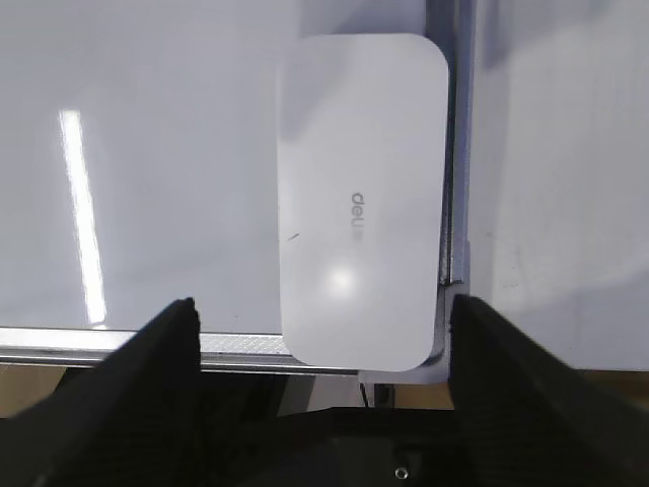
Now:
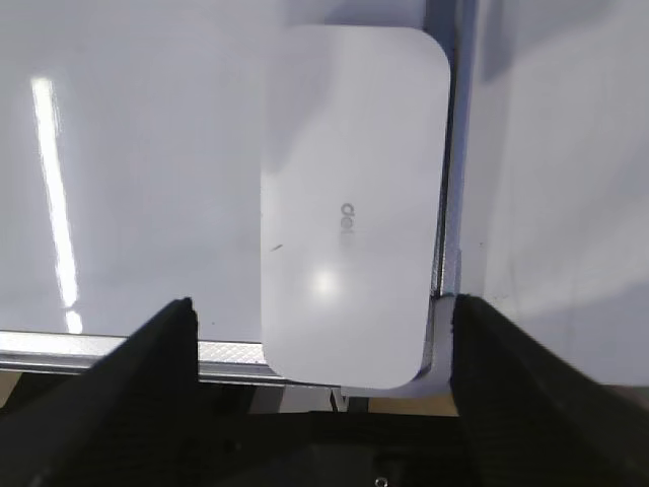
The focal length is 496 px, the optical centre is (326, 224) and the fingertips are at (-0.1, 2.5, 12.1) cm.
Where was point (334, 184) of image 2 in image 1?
[344, 176]
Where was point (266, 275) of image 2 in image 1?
[284, 266]
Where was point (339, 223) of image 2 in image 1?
[350, 212]
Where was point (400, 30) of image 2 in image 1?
[402, 37]
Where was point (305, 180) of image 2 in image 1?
[317, 173]
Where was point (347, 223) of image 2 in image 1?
[357, 211]
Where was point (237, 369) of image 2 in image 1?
[260, 360]
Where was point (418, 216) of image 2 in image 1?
[423, 203]
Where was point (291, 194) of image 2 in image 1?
[305, 187]
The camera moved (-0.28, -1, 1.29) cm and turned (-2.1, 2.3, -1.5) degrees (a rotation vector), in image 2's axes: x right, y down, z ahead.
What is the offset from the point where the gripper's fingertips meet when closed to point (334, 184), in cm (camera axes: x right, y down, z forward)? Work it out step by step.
In image 1: (344, 176)
Lens distortion: small
Without the rotation = (344, 176) rotated by (2.1, -2.3, 1.5) degrees = (326, 158)
Shift in y = 158 - 184 = -26 px
Pixels from centre = 158 - 224 = -66 px
Depth = (focal length · move down - pixels from centre · move ahead) / shift = (496 · (-1) - (-66) · 1.29) / (-26) = (-496 - (-85.14)) / (-26) = -410.86 / (-26) = 15.8 cm
Right of the camera = (x - centre x) · depth / focal length = (334 - 326) · 15.8 / 496 = 0.3 cm
Down from the camera = (y - centre y) · depth / focal length = (184 - 224) · 15.8 / 496 = -1.3 cm
Offset = (right, down, depth) - fingertips = (0.3, -1.3, 15.8) - (-0.1, 2.5, 12.1) = (0.4, -3.8, 3.7) cm
If I closed now, would that point be between the fingertips? no
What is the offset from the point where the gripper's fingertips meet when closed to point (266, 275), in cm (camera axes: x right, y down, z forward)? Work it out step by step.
In image 1: (284, 266)
Lens distortion: small
Without the rotation = (284, 266) rotated by (2.1, -2.3, 1.5) degrees = (263, 247)
Shift in y = 247 - 275 = -28 px
Pixels from centre = 247 - 224 = 23 px
Depth = (focal length · move down - pixels from centre · move ahead) / shift = (496 · (-1) - 23 · 1.29) / (-28) = (-496 - 29.67) / (-28) = -525.67 / (-28) = 18.8 cm
Right of the camera = (x - centre x) · depth / focal length = (266 - 326) · 18.8 / 496 = -2.3 cm
Down from the camera = (y - centre y) · depth / focal length = (275 - 224) · 18.8 / 496 = 1.9 cm
Offset = (right, down, depth) - fingertips = (-2.3, 1.9, 18.8) - (-0.1, 2.5, 12.1) = (-2.2, -0.6, 6.7) cm
If I closed now, would that point be between the fingertips? no
